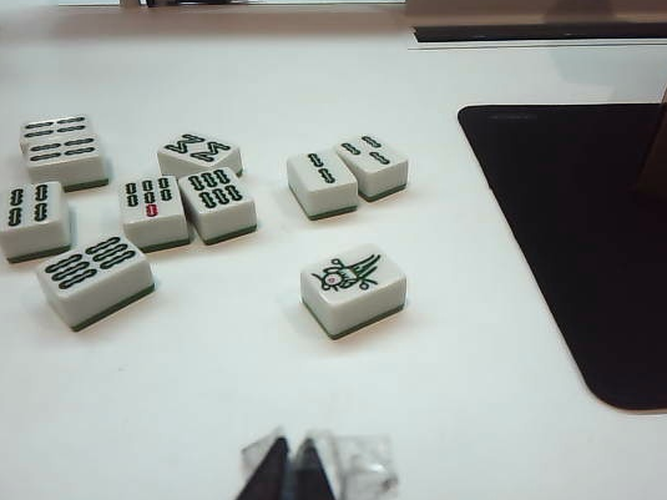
**Tell me the distance from the viewpoint to the face-up tiles at (190, 201). Report lengths in millimetres. Leave out the unit.**
322

**For this photo, is the spot at (511, 182) or the spot at (177, 9) closer to the camera?**
spot at (511, 182)

**Is it the spot at (276, 163) or the spot at (648, 456) that's farther from the camera?**
spot at (276, 163)

**Depth check: is the spot at (647, 269) in front of the spot at (592, 368) from the camera's point of view? Write 1 for yes and 0 for no.**
0

